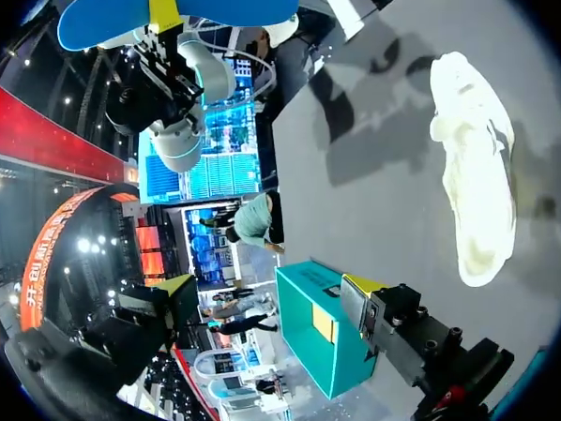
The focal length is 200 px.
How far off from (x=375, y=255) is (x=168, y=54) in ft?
1.642

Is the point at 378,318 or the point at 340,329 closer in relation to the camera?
the point at 378,318

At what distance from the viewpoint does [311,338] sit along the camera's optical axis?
618mm

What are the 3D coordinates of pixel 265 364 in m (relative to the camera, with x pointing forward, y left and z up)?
(4.576, 0.402, -4.570)

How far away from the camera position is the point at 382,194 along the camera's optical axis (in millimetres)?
371

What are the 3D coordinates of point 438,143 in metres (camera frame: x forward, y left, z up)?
(0.228, -0.252, 0.103)

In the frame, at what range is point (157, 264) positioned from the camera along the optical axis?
5.699m

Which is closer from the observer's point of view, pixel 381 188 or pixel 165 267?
pixel 381 188

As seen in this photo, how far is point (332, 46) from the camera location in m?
1.321

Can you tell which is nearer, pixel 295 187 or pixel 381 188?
pixel 381 188

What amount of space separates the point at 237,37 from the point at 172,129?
5466 millimetres

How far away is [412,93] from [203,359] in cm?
769.8

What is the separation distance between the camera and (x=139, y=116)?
152 mm

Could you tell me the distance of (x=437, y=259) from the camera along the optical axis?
251 millimetres

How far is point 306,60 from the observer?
5.747ft

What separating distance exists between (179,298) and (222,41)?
5.696 metres

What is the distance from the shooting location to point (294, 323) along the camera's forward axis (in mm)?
681

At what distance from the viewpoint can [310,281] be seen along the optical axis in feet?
1.692

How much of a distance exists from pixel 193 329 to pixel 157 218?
417.1 cm

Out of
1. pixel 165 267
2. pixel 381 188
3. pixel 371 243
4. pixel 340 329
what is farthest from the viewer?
pixel 165 267

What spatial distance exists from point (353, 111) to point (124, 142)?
7560 millimetres

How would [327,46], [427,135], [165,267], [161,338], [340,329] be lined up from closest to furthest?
[161,338] < [427,135] < [340,329] < [327,46] < [165,267]

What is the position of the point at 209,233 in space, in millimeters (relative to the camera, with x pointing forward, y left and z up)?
(6326, 2361, -792)
